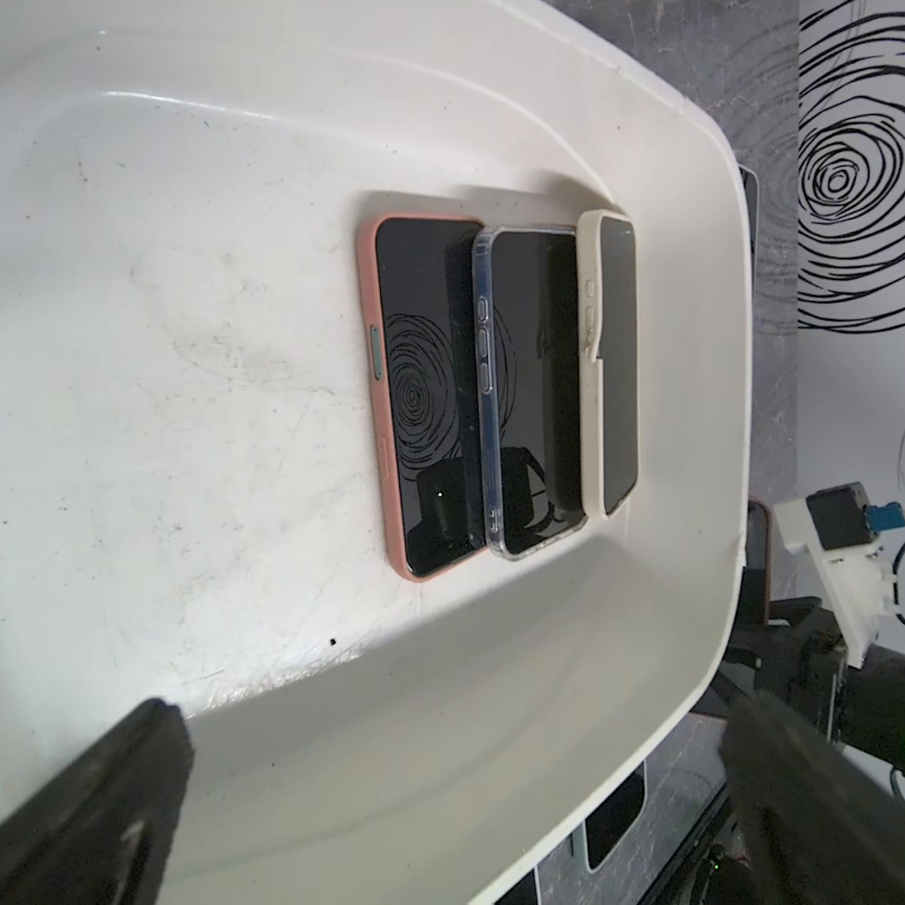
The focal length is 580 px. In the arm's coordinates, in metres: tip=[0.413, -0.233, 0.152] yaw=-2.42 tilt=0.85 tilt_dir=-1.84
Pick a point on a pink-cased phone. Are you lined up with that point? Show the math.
Pink-cased phone: pixel (370, 227)
Going straight down, the gripper lands at: (175, 540)
Gap right in the picture ≈ 0.072 m
Gap up in the picture ≈ 0.106 m
Picture right, in the arm's axes = (cos(yaw), sin(yaw)) = (cos(-2.42), sin(-2.42)) = (-0.751, -0.661)
Picture up, in the arm's axes = (-sin(yaw), cos(yaw)) = (0.661, -0.751)
Move = gap right × picture right + gap up × picture up = 0.072 × (-0.751, -0.661) + 0.106 × (0.661, -0.751) = (0.016, -0.127) m
Target = tip + move = (0.413, -0.233) + (0.016, -0.127) = (0.429, -0.360) m
Distance to move = √(0.016² + (-0.127)²) = 0.128 m
Lined up (within 0.02 m)? 0.128 ≥ 0.02, so no
